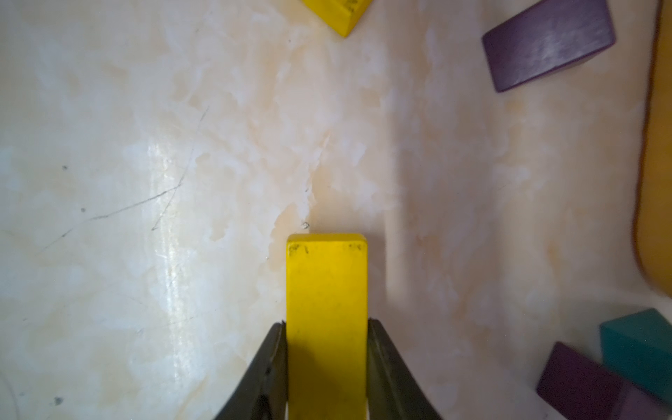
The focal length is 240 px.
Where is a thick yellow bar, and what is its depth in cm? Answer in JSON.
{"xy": [327, 276], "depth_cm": 8.6}
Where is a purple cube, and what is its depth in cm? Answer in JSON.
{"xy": [556, 34], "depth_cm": 10.5}
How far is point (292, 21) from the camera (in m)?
0.108
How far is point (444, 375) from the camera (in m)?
0.123
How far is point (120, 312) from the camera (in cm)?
10.2
